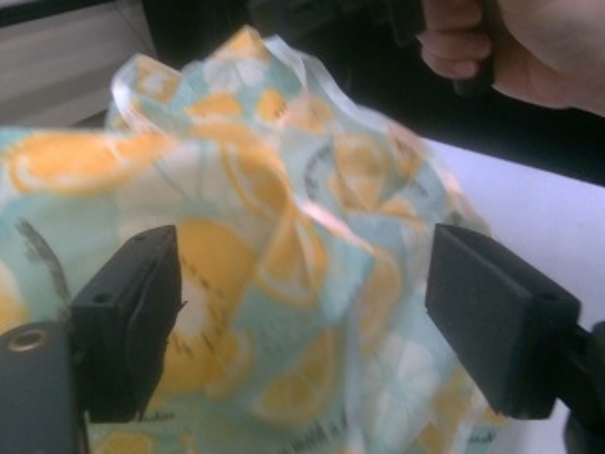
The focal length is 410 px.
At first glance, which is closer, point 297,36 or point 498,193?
point 297,36

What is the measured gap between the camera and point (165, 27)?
4.934 feet

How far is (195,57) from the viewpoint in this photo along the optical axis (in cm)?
159.2

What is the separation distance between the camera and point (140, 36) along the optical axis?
157.6cm

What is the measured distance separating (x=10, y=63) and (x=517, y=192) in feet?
4.783

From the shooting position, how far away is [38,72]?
4.241ft

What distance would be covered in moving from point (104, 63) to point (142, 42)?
7.74 inches

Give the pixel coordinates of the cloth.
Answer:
[271, 218]

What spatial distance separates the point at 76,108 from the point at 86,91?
0.073 meters

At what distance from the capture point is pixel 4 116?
1249mm

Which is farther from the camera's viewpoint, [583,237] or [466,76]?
[583,237]

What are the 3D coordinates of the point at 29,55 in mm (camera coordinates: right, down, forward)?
(-888, -558, 1250)

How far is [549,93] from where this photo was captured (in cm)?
25.1

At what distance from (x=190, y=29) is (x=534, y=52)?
5.040 feet

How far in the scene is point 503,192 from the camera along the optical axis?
0.449m

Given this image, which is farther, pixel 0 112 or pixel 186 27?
pixel 186 27

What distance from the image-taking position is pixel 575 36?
8.50 inches

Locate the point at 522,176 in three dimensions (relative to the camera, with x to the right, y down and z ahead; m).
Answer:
(0.238, -0.055, 0.468)
